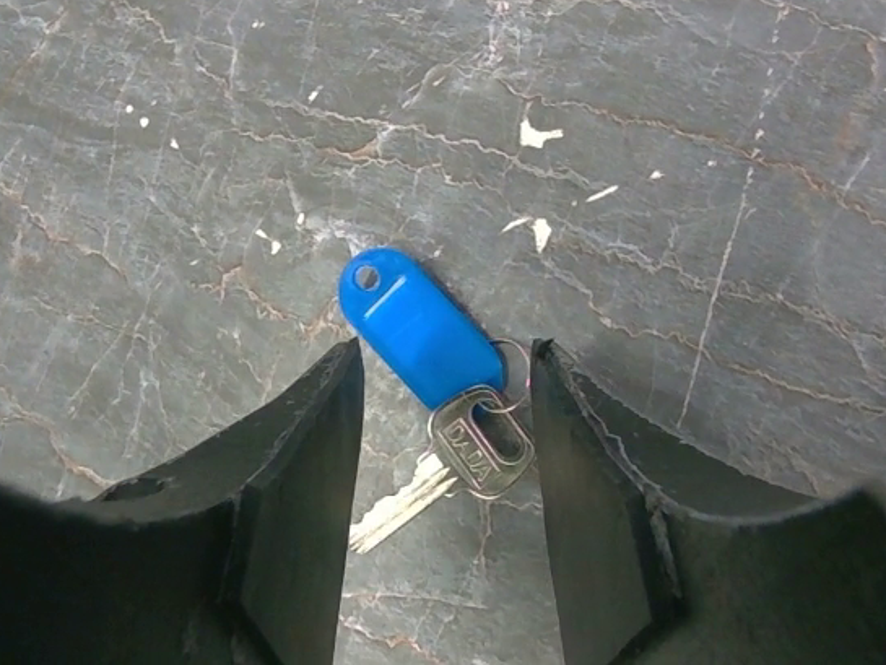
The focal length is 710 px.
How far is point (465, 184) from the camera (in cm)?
17.9
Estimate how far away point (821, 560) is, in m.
0.037
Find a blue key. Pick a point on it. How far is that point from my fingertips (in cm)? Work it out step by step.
Where the fingertips would meet: pixel (445, 356), depth ≈ 15.0 cm
Blue key: pixel (407, 319), depth ≈ 16.9 cm
Forward = object depth − fingertip depth = 16.9 − 15.0 = 1.9 cm
Right of the fingertips ≈ -0.9 cm
Down from the fingertips ≈ -0.7 cm
Total distance = √(forward² + right² + down²) = √(1.9² + (-0.9)² + (-0.7)²) = 2.2 cm
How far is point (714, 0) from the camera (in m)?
0.168
